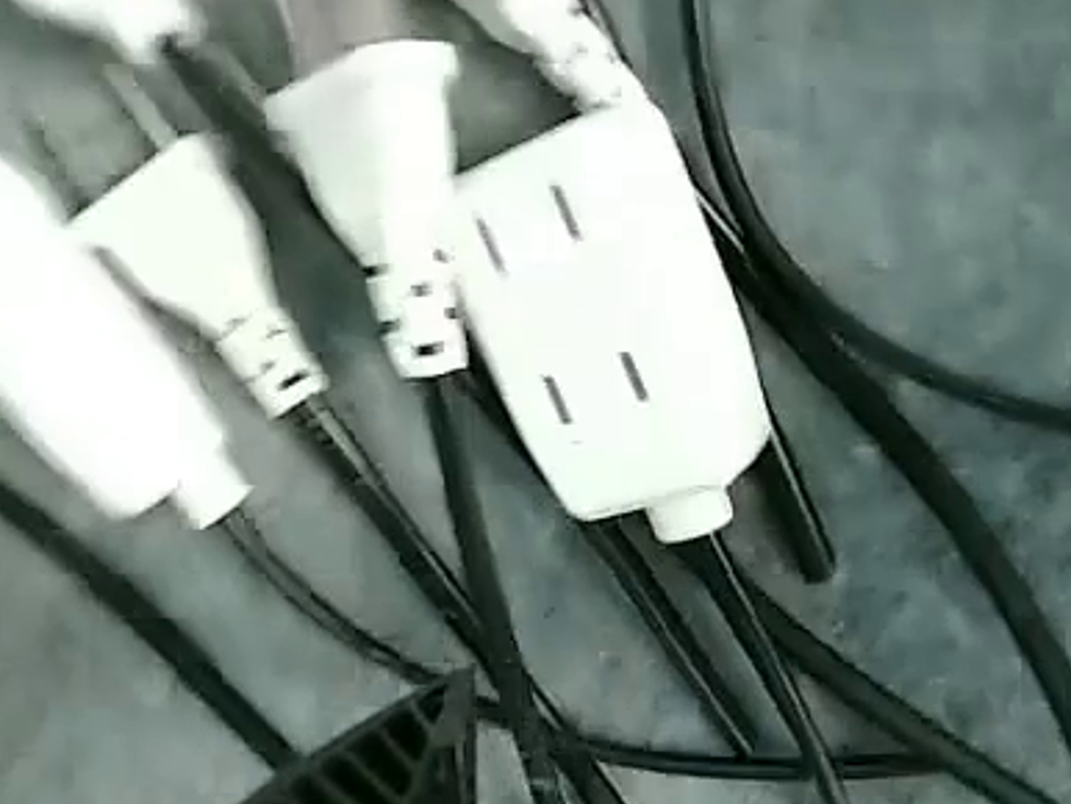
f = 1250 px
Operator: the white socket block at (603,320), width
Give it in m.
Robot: That'd be about 0.03 meters.
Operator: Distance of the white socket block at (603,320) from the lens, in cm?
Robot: It's roughly 17 centimeters from the lens.
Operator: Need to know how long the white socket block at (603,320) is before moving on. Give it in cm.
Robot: Maybe 6 centimeters.
